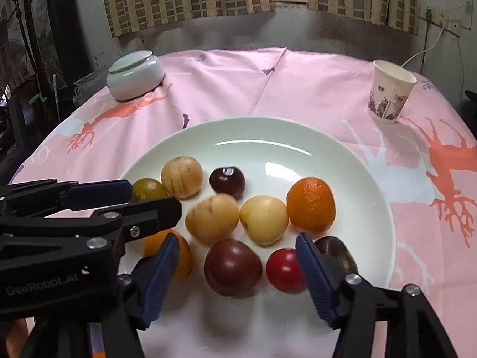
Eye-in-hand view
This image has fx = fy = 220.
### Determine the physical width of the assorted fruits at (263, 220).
Somewhere near 3.5 cm.

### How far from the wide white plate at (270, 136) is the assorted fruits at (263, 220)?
Best guess: 11.6 cm.

